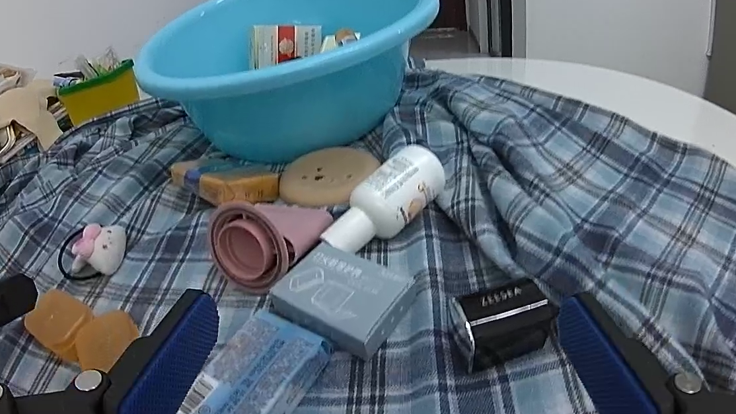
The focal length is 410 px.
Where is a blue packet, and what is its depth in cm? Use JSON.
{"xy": [253, 382], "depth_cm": 15.3}
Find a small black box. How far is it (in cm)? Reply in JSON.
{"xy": [506, 323], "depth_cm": 16.3}
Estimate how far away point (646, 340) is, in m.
0.143
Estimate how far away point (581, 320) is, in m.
0.090
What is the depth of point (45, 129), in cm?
51.6
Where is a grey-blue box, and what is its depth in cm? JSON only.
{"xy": [348, 299], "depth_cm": 19.6}
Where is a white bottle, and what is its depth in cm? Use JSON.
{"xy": [411, 179], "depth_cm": 24.9}
